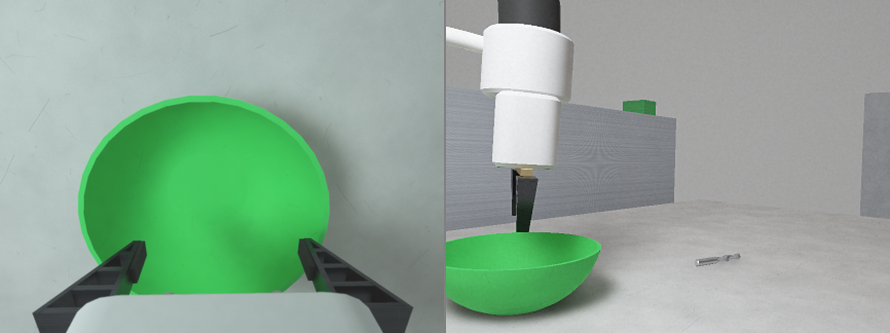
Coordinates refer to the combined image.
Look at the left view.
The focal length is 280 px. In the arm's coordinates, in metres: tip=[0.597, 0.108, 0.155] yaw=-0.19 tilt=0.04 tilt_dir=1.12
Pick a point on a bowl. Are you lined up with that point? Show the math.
Bowl: pixel (205, 196)
Going straight down, the gripper lands at: (220, 193)
Gap right in the image ≈ -0.011 m
Gap up in the image ≈ -0.003 m
Image right, in the arm's axes = (cos(yaw), sin(yaw)) = (cos(-0.19), sin(-0.19)) = (0.982, -0.189)
Image up, in the arm's axes = (-sin(yaw), cos(yaw)) = (0.189, 0.982)
Move = gap right · image right + gap up · image up = -0.011 · (0.982, -0.189) + (-0.003) · (0.189, 0.982) = (-0.011, -0.001) m
New position = tip + move = (0.597, 0.108) + (-0.011, -0.001) = (0.586, 0.107) m
Length of the move = √((-0.011)² + (-0.001)²) = 0.011 m
Lined up (within 0.02 m)? 0.011 < 0.02, so yes
